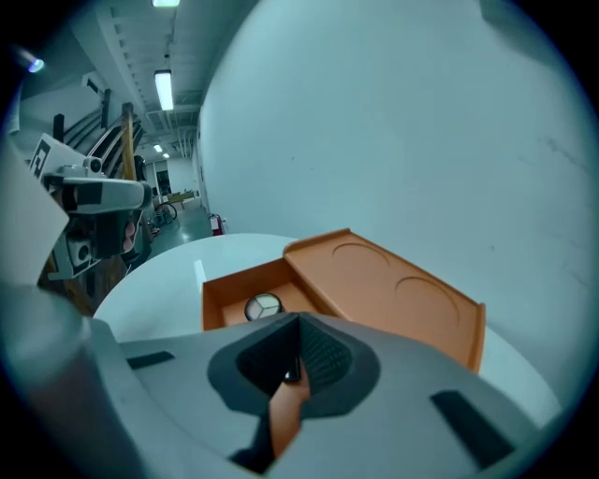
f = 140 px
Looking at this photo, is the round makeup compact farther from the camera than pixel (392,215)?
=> no
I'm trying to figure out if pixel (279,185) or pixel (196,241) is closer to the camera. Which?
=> pixel (196,241)
